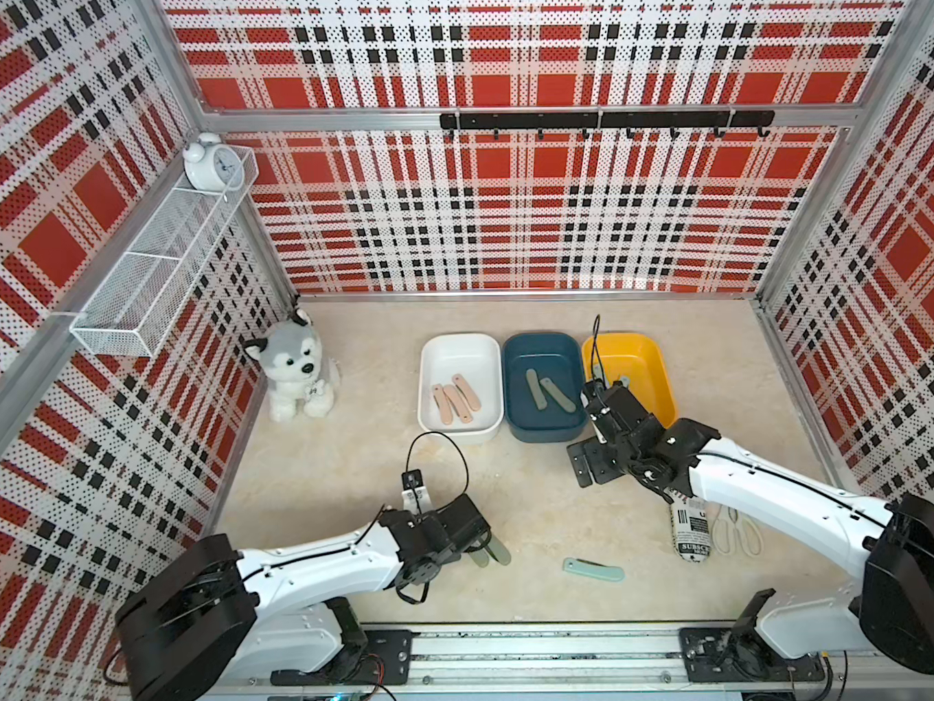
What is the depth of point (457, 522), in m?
0.67
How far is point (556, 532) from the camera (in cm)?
87.5
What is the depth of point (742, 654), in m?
0.67
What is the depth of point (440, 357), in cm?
107.3
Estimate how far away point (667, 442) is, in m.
0.59
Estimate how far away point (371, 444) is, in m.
1.00
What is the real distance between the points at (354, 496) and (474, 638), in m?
0.33
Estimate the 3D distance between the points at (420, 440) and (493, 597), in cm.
28.8
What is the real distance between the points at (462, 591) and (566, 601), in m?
0.17
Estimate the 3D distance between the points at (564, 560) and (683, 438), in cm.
36.8
